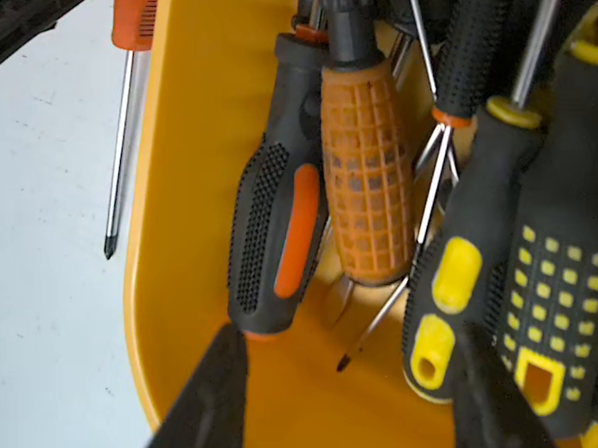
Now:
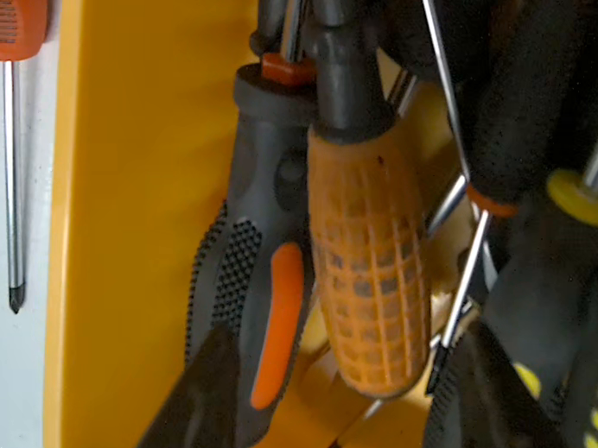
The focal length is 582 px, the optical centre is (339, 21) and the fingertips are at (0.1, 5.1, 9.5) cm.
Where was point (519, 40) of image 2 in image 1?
out of view
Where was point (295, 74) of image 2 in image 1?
[318, 34]
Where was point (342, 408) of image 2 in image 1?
[351, 330]
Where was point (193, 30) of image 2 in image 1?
[249, 7]
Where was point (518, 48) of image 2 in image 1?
[464, 0]
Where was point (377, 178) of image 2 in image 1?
[366, 97]
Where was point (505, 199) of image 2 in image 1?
[461, 116]
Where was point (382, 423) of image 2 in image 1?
[381, 335]
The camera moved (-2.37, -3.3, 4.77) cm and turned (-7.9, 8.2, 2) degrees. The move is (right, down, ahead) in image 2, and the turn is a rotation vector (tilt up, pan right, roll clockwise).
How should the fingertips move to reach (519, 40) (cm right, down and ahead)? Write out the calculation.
In image 1: out of view, so can't triangulate
Depth ≈ 11.3 cm
Right of the camera = (x − centre x) × depth ÷ focal length = (519 − 339) × 11.3 ÷ 582 = 3.5 cm
Down from the camera = (y − centre y) × depth ÷ focal length = (40 − 21) × 11.3 ÷ 582 = 0.4 cm
From the fingertips = (right, down, depth) − fingertips = (3.5, 0.4, 11.3) − (0.1, 5.1, 9.5) = (3.4, -4.7, 1.8) cm
If I closed now, would that point be between the fingertips? no
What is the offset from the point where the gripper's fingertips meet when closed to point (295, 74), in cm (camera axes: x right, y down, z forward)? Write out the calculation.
In image 1: (318, 34)
Lens distortion: small
With the camera's turn undone = (318, 34) rotated by (7.9, -8.2, -2) degrees = (232, -45)
Parallax in y = -45 − 74 = -119 px
Pixels from centre = -45 − 21 = -66 px
Depth = (focal length × move down − pixels from centre × move ahead) ÷ parallax = (582 × (-3.3) − (-66) × 4.77) ÷ (-119) = (-1920.6 − (-314.82)) ÷ (-119) = -1605.78 ÷ (-119) = 13.5 cm
Right of the camera = (x − centre x) × depth ÷ focal length = (295 − 339) × 13.5 ÷ 582 = -1.0 cm
Down from the camera = (y − centre y) × depth ÷ focal length = (74 − 21) × 13.5 ÷ 582 = 1.2 cm
From the fingertips = (right, down, depth) − fingertips = (-1.0, 1.2, 13.5) − (0.1, 5.1, 9.5) = (-1.1, -3.9, 4.0) cm
If I closed now, would that point be between the fingertips? no
